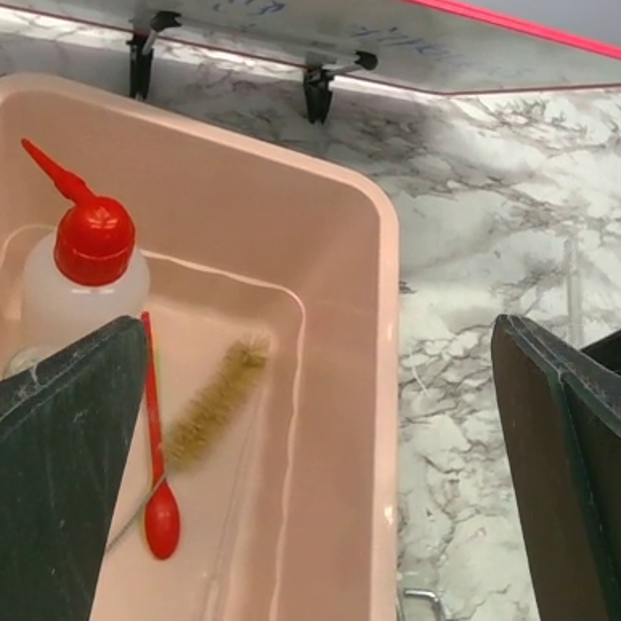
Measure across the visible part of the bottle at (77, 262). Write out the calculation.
True span ≈ 5.5 cm
Edges: (27, 259), (148, 268)
Span in pixels = √((148 - 27)² + (268 - 259)²) = 121 px
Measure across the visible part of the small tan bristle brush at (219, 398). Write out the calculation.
True span ≈ 9.8 cm
Edges: (169, 466), (263, 340)
Span in pixels = √((263 - 169)² + (466 - 340)²) = 157 px
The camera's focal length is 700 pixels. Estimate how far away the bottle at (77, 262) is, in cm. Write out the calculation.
Depth = focal length × true span / span in pixels = 700 × 5.5 / 121 = 31.8 cm
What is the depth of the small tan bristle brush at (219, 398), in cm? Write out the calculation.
Depth = focal length × true span / span in pixels = 700 × 9.8 / 157 = 43.7 cm
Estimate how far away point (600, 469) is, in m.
0.088
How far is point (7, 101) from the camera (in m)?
0.320
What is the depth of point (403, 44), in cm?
43.9
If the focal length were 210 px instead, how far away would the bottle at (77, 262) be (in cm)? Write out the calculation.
Depth = focal length × true span / span in pixels = 210 × 5.5 / 121 = 9.5 cm
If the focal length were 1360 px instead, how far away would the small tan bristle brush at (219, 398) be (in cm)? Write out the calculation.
Depth = focal length × true span / span in pixels = 1360 × 9.8 / 157 = 84.9 cm
